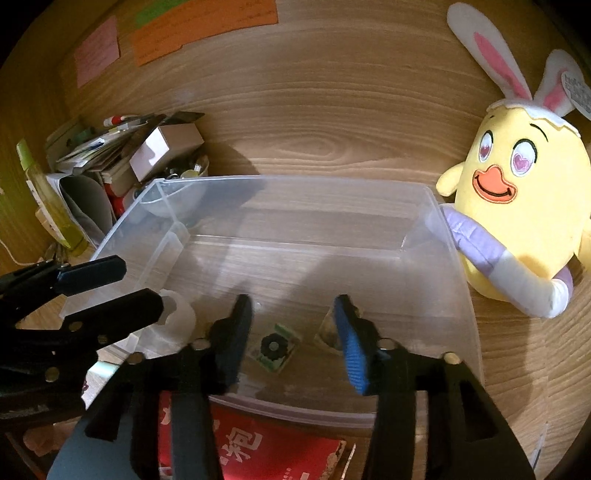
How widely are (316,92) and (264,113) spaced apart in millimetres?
64

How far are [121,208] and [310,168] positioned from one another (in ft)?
0.839

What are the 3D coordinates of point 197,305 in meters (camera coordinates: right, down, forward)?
(-0.084, 0.054, 0.187)

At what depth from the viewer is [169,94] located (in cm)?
21.9

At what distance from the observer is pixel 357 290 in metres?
0.186

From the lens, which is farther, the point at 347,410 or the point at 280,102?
the point at 280,102

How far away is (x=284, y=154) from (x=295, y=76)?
9.8 centimetres

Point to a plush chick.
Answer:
(517,214)

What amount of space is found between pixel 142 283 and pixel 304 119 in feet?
0.782

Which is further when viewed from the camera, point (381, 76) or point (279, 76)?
point (279, 76)

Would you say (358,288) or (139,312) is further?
(358,288)

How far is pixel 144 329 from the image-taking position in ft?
0.555

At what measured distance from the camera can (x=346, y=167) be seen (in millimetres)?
254

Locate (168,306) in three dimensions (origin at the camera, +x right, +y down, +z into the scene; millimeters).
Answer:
(-92, 46, 149)

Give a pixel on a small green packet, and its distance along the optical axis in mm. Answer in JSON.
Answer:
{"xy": [275, 347], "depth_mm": 143}

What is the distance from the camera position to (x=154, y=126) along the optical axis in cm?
20.5

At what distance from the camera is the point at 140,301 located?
0.298 ft

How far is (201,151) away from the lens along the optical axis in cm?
27.0

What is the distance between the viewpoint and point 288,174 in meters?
0.280
